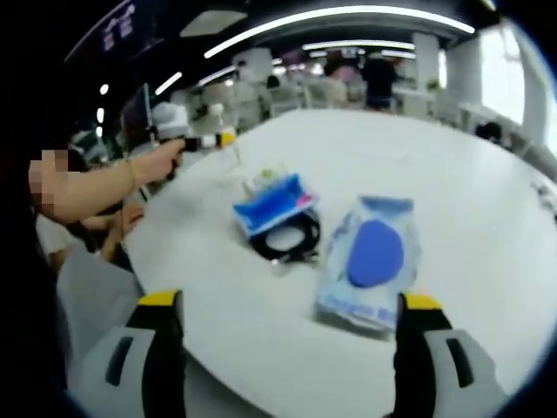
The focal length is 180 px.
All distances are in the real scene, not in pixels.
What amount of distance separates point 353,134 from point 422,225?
456 mm

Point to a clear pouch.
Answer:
(370, 260)

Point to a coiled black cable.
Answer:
(285, 241)

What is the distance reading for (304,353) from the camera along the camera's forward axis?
15.8cm

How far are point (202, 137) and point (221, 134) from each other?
0.049 meters

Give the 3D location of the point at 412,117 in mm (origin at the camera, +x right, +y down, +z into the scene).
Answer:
(1955, -1478, 2103)

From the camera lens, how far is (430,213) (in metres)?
0.264

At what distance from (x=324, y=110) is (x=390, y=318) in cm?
111.1

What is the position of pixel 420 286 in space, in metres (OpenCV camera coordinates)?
(0.175, 0.097, 0.180)

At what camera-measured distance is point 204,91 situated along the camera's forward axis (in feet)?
12.180

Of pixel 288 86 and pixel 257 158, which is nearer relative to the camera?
pixel 257 158

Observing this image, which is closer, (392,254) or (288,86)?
(392,254)

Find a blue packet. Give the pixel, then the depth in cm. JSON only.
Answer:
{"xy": [270, 202], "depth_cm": 31.5}

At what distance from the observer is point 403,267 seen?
0.640 feet

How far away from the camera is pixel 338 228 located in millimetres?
274

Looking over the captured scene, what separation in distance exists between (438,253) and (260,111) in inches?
142.71

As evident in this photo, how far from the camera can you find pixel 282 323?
19.0cm

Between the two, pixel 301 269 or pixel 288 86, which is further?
pixel 288 86

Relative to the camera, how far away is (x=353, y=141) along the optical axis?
0.542m

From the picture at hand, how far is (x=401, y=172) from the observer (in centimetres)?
37.2
